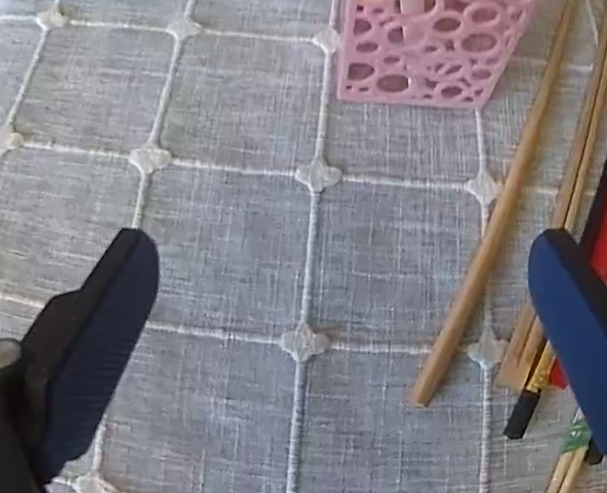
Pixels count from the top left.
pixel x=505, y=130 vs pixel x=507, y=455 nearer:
pixel x=507, y=455
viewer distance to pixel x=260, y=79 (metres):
0.247
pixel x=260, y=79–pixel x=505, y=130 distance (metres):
0.115
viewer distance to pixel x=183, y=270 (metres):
0.222
